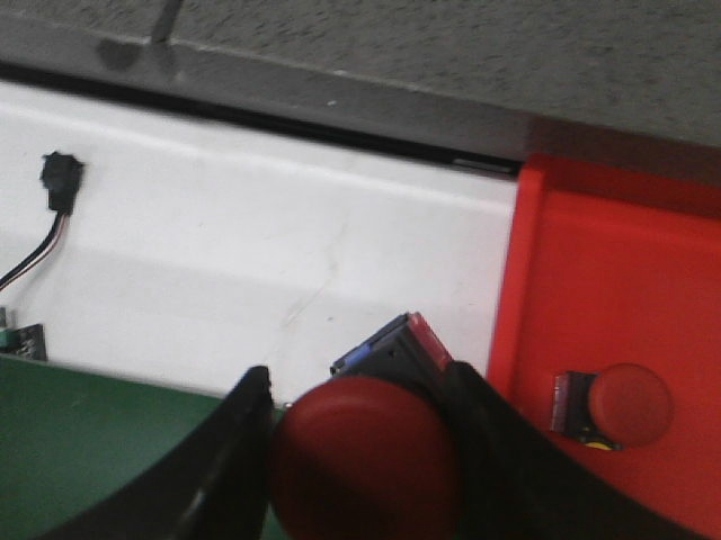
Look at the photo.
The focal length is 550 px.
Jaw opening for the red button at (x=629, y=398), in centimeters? ~3.6cm
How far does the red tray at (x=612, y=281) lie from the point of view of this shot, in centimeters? ~34.8cm
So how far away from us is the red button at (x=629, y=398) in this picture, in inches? ~10.1in
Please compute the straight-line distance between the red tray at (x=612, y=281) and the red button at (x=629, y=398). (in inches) ~4.3in
